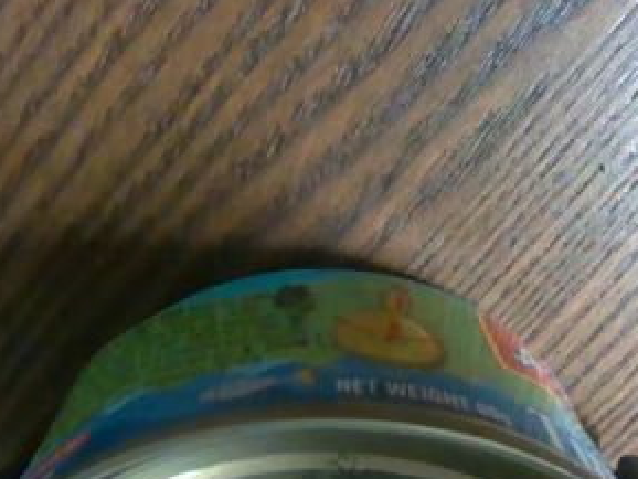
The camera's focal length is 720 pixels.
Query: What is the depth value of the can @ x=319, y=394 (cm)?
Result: 6.3 centimetres
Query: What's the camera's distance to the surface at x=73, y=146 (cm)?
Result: 8.4 centimetres
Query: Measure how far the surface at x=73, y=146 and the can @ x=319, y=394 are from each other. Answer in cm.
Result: 4.3 centimetres
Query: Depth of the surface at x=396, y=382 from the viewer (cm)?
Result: 6.4 centimetres
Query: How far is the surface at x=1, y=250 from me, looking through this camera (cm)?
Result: 8.8 centimetres
